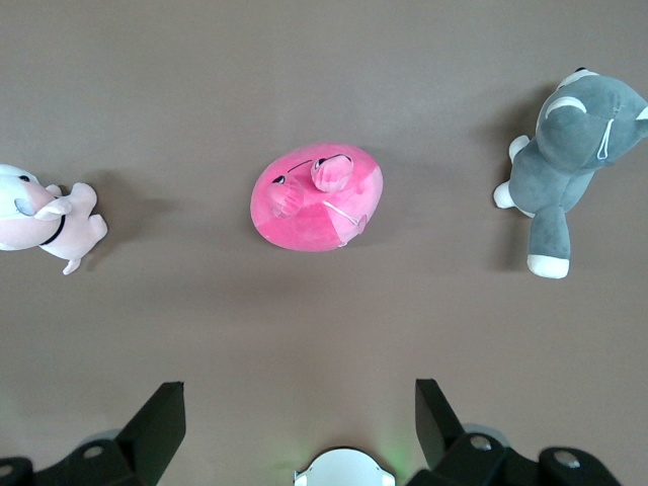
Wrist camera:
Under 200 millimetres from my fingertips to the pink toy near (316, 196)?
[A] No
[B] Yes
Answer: A
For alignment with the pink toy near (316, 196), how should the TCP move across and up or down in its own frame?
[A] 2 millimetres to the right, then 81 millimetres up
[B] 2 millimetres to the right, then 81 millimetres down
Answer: A
